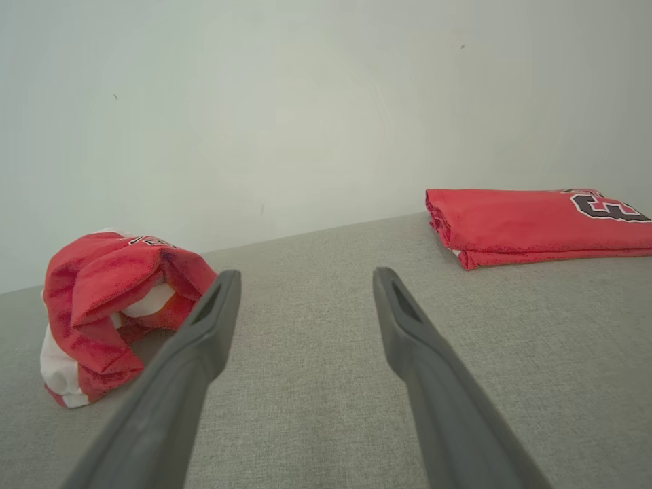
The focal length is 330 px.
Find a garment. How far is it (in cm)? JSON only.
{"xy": [101, 299], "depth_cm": 21.9}
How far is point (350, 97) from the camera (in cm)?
54.0
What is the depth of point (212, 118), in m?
0.555
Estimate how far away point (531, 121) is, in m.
0.556
